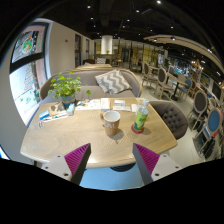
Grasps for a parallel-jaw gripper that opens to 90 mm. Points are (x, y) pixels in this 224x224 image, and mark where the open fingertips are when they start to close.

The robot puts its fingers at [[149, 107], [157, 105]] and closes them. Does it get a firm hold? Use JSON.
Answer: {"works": false, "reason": "misses"}

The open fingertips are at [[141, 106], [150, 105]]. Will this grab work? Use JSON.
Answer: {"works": true}

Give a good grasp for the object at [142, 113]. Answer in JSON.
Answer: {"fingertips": [[141, 102], [149, 108]]}

